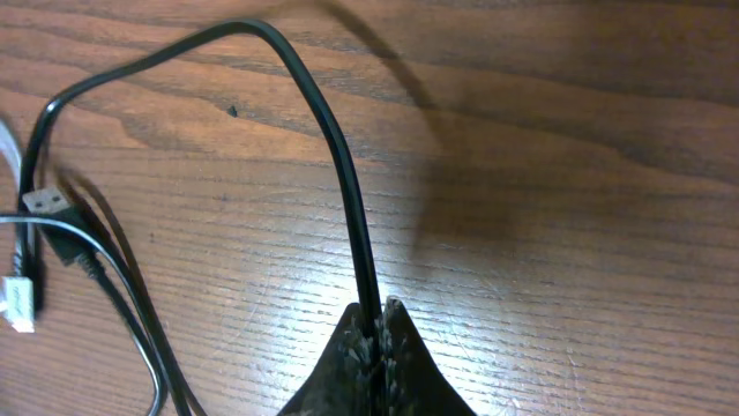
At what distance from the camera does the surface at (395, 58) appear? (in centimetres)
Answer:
Approximately 12 centimetres
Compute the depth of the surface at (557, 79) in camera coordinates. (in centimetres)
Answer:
Approximately 11 centimetres
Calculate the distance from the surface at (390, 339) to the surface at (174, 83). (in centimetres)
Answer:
Approximately 13 centimetres
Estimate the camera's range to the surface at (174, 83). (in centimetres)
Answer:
Approximately 14 centimetres
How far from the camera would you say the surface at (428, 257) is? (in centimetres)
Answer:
Approximately 13 centimetres
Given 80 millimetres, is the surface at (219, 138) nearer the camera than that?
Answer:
No
